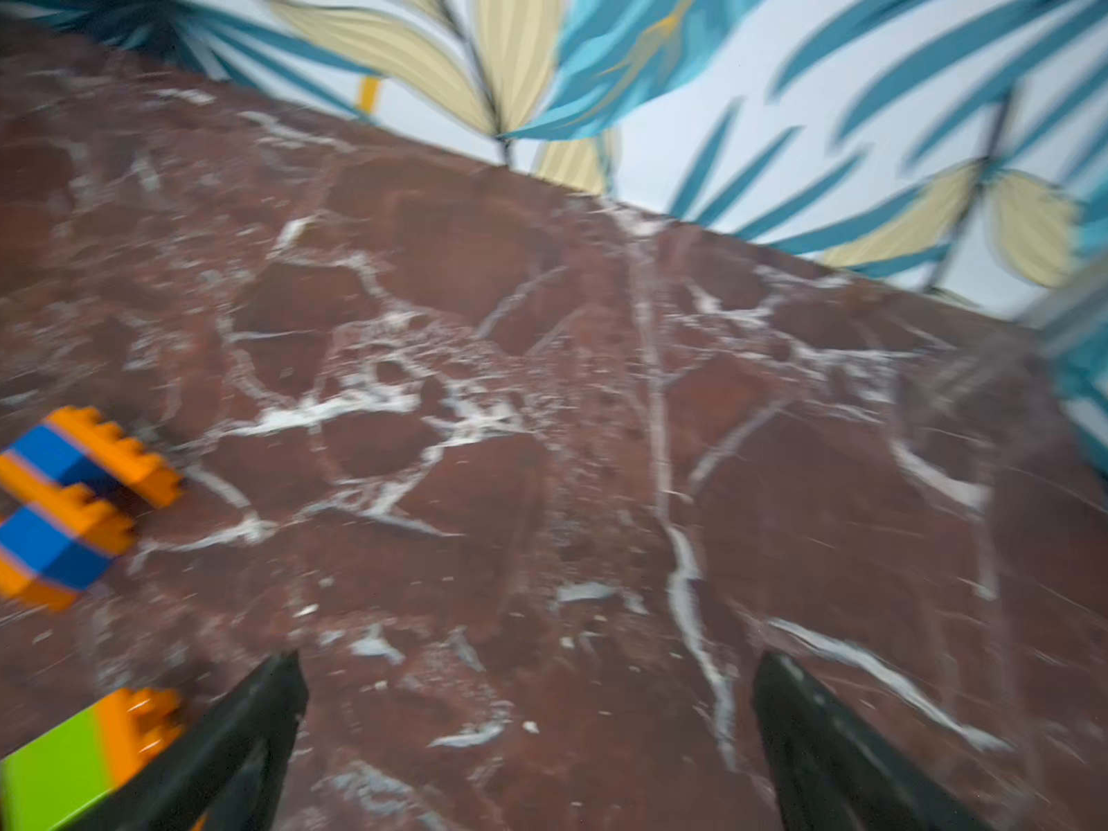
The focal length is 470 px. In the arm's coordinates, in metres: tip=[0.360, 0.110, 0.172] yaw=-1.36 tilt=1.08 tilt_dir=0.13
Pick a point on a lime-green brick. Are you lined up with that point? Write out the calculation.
Lime-green brick: pixel (53, 777)
Going straight down, the gripper lands at: (482, 723)
Gap right in the image ≈ -0.163 m
Gap up in the image ≈ -0.019 m
Image right, in the arm's axes = (cos(yaw), sin(yaw)) = (cos(-1.36), sin(-1.36)) = (0.209, -0.978)
Image up, in the arm's axes = (-sin(yaw), cos(yaw)) = (0.978, 0.209)
Move = gap right × image right + gap up × image up = -0.163 × (0.209, -0.978) + (-0.019) × (0.978, 0.209) = (-0.053, 0.155) m
Goal = tip + move = (0.360, 0.110) + (-0.053, 0.155) = (0.307, 0.265) m
Length of the move = √((-0.053)² + 0.155²) = 0.164 m
Lined up (within 0.02 m)? 0.164 ≥ 0.02, so no
